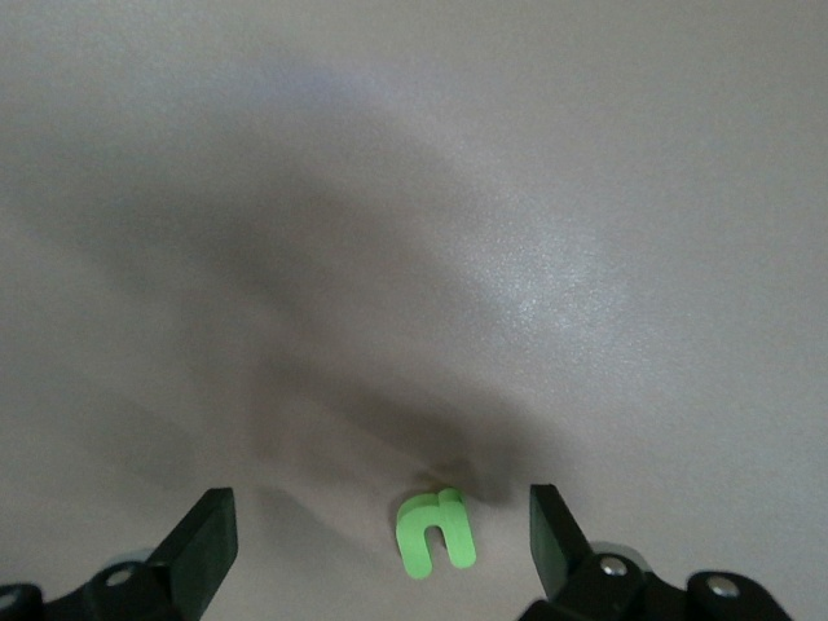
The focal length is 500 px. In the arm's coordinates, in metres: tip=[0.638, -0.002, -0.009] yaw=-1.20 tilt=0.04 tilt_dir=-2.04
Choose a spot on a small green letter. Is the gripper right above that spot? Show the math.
Small green letter: at (412, 533)
Going straight down, the gripper lands at: (383, 494)
Offset right in the picture ≈ 0.009 m
Offset up in the picture ≈ -0.008 m
Picture right, in the arm's axes = (cos(yaw), sin(yaw)) = (cos(-1.20), sin(-1.20)) = (0.362, -0.932)
Picture up, in the arm's axes = (-sin(yaw), cos(yaw)) = (0.932, 0.362)
Move = offset right × picture right + offset up × picture up = 0.009 × (0.362, -0.932) + (-0.008) × (0.932, 0.362) = (-0.004, -0.011) m
New position = tip + move = (0.638, -0.002) + (-0.004, -0.011) = (0.634, -0.013) m
Length of the move = √((-0.004)² + (-0.011)²) = 0.012 m
Lined up (within 0.02 m)? 0.012 < 0.02, so yes
